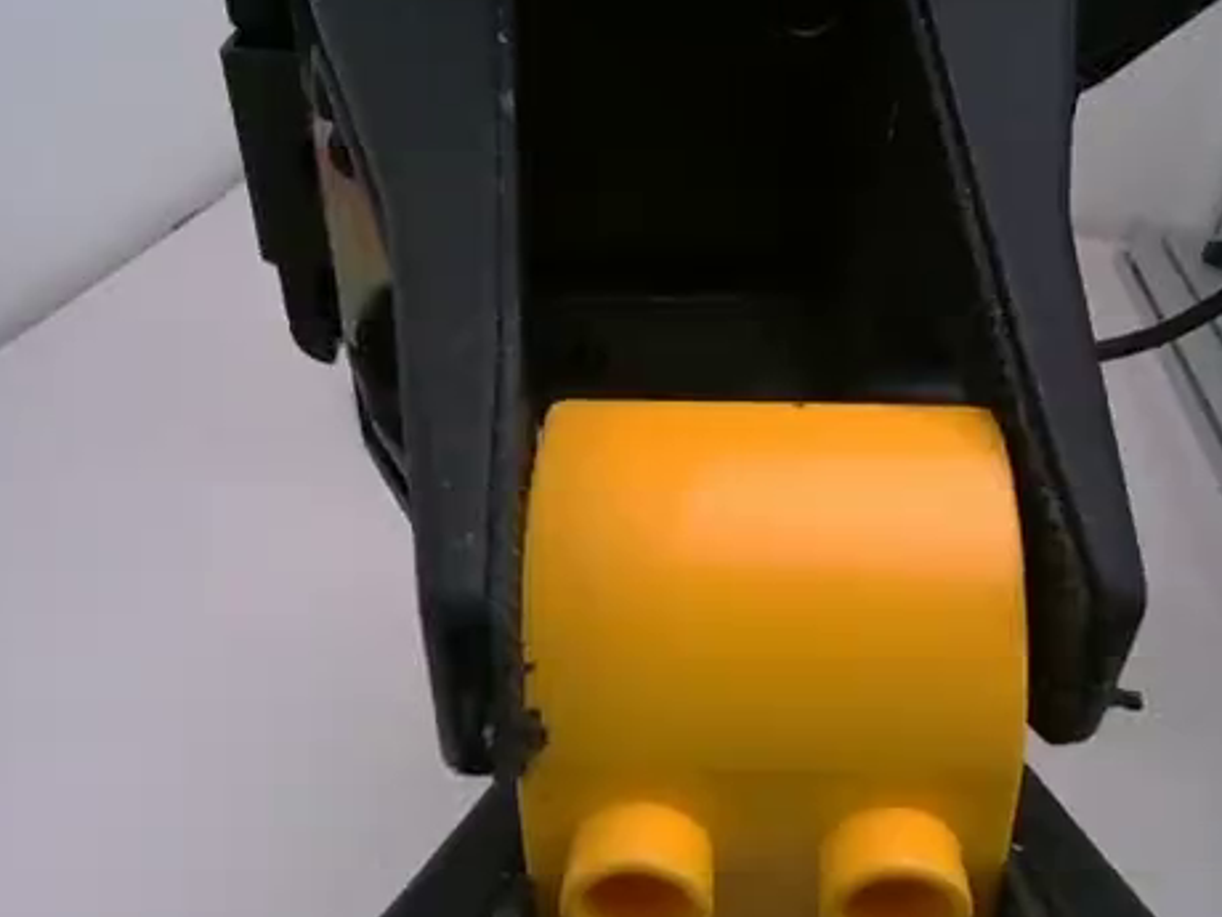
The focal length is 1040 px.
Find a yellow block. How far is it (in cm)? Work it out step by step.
Position in the image: (774, 594)
Endpoints: (543, 720), (1024, 720)
Apparent size = 1024 − 543 = 481 px
Physical size ≈ 3.0 cm
Distance = focal length × physical size ÷ apparent size = 1040 × 3.0 ÷ 481 = 6.5 cm
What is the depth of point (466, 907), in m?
0.06
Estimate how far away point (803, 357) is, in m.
0.13
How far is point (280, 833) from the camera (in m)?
0.34
